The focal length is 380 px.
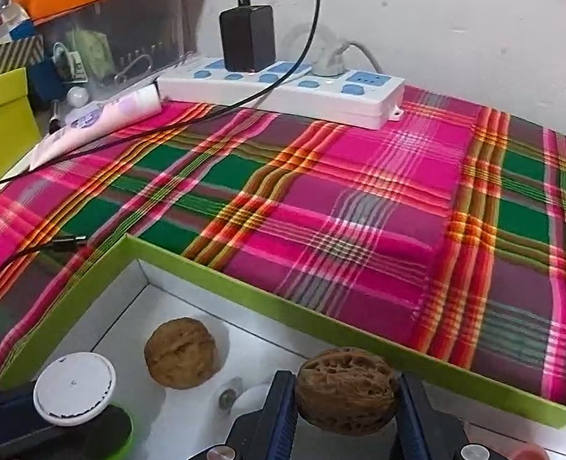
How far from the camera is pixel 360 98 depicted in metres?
0.29

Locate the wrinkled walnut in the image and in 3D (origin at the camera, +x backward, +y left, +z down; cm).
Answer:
[346,391], at (-9.4, -1.7, 4.3)

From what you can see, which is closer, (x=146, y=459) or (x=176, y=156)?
(x=146, y=459)

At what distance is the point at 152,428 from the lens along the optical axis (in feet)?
0.43

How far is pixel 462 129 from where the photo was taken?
296mm

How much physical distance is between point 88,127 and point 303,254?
0.27 meters

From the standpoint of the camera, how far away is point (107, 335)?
167 millimetres

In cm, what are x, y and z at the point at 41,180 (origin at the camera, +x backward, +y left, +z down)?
(-29.7, 22.4, -5.4)

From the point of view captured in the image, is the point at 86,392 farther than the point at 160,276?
No

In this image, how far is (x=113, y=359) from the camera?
0.517 feet

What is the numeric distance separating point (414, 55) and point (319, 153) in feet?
0.77

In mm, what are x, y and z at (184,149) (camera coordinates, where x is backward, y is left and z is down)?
(-297, 80, -66)

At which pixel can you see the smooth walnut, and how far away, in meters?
[178, 352], 0.134 meters

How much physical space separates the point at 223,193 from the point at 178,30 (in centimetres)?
38.6

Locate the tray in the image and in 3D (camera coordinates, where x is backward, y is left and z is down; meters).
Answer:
(345, 333), at (-0.124, -0.021, 0.035)

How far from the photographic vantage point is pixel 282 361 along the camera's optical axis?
149 mm

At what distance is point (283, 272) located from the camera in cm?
18.8

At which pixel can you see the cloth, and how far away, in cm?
(375, 212), 21.6 cm

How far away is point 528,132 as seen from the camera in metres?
0.30

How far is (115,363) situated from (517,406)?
16.7 cm

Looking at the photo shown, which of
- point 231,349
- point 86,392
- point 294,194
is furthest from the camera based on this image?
point 294,194
